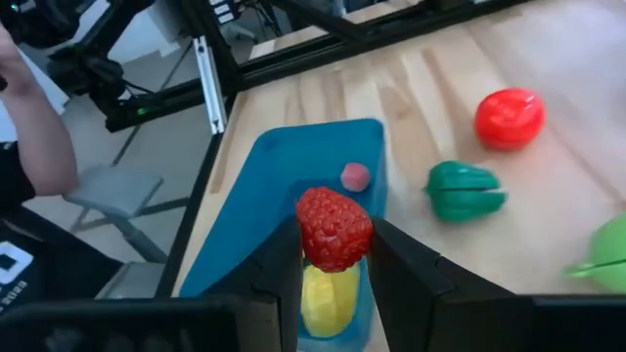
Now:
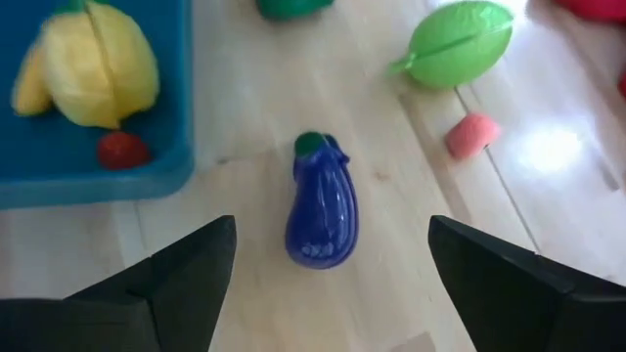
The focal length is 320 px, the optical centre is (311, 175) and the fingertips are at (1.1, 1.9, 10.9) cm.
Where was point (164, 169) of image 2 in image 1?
[344, 339]
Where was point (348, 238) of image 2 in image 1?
out of view
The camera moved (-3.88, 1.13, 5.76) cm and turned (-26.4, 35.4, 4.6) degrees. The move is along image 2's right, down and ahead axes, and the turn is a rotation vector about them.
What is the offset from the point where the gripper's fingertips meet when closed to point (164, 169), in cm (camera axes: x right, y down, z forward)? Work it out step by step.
Same point in image 1: (344, 339)
Lens distortion: small
Without the rotation = (344, 339) rotated by (26.4, -35.4, -4.6) degrees = (143, 190)
Shift in x = 143 - 164 = -21 px
Pixels from centre = 143 - 311 = -168 px
Depth = (focal length * move right - pixels from centre * move ahead) / shift = (320 * (-3.88) - (-168) * 5.76) / (-21) = (-1241.6 - (-967.68)) / (-21) = -273.92 / (-21) = 13.0 cm
Right of the camera = (x - centre x) * depth / focal length = (164 - 311) * 13.0 / 320 = -6.0 cm
Down from the camera = (y - centre y) * depth / focal length = (169 - 175) * 13.0 / 320 = -0.2 cm
From the fingertips = (right, down, depth) - fingertips = (-6.0, -0.2, 13.0) - (1.1, 1.9, 10.9) = (-7.1, -2.1, 2.1) cm
Between the fingers? no
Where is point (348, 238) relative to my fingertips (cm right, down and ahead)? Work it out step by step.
Same point in image 1: out of view, so can't triangulate
Estimated depth ~ 15.2 cm
Right of the camera = (x - centre x) * depth / focal length = (348 - 311) * 15.2 / 320 = 1.8 cm
Down from the camera = (y - centre y) * depth / focal length = (238 - 175) * 15.2 / 320 = 3.0 cm
From the fingertips = (right, down, depth) - fingertips = (1.8, 3.0, 15.2) - (1.1, 1.9, 10.9) = (0.7, 1.1, 4.3) cm
Between the fingers? no
